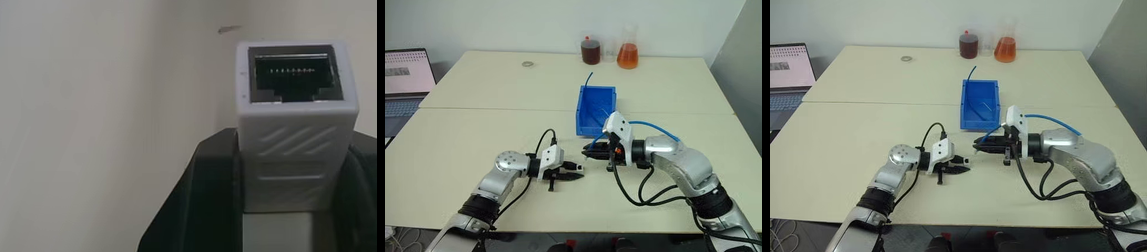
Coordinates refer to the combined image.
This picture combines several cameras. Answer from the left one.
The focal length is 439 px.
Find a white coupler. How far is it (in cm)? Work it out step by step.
Pixel: (295, 111)
Edge pixels: (238, 127), (353, 127)
Span in the image = 353 - 238 = 115 px
True span ≈ 2.0 cm
Depth = focal length · true span / span in the image = 439 · 2.0 / 115 = 7.6 cm
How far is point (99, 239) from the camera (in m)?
0.097
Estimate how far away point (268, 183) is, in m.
0.086
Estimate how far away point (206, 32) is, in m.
0.134
